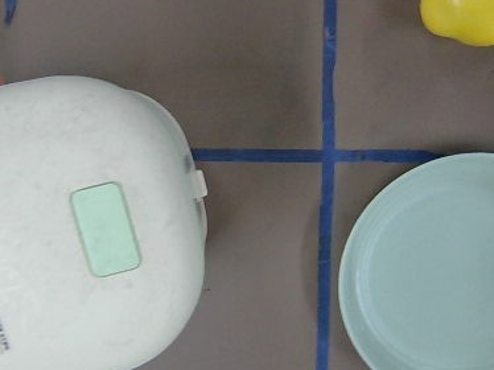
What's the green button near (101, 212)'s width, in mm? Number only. 25
